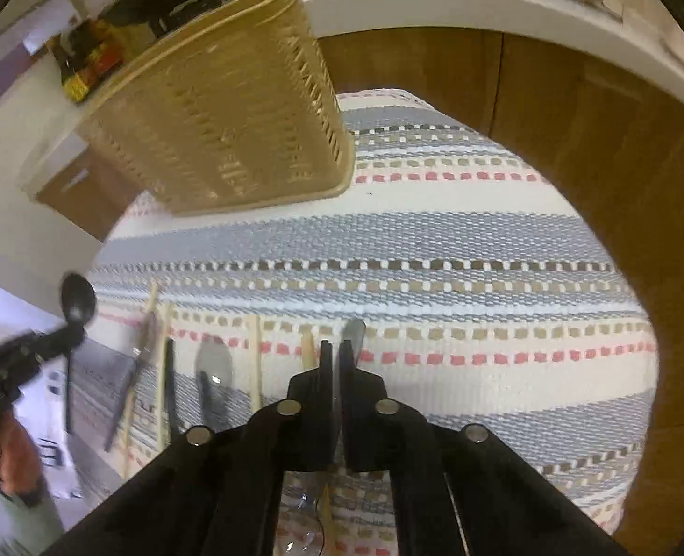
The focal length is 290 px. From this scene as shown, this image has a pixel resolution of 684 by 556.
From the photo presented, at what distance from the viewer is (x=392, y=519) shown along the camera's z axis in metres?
0.12

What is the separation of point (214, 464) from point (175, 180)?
8.04 inches

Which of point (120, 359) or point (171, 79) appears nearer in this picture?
point (171, 79)

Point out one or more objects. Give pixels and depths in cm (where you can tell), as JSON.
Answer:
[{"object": "black spoon", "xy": [77, 298]}, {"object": "clear spoon", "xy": [355, 335]}, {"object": "basket", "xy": [224, 118], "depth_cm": 13.4}]

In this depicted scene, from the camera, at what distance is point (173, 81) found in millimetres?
102

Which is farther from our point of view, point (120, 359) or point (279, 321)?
point (120, 359)

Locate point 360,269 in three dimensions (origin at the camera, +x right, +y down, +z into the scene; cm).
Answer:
(1.2, -0.5, 18.1)

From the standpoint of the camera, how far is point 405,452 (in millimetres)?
62

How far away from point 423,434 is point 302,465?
0.04 metres

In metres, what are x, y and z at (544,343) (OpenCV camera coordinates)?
(0.119, 0.038, 0.135)

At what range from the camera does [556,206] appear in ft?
0.53

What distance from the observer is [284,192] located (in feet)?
0.67

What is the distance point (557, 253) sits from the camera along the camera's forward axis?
0.15m

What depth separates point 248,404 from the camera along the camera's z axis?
0.536 feet

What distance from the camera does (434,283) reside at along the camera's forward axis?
0.17 meters

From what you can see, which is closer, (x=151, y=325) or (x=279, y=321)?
(x=279, y=321)

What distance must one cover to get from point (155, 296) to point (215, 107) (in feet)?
0.58

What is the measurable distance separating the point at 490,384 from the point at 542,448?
56 mm
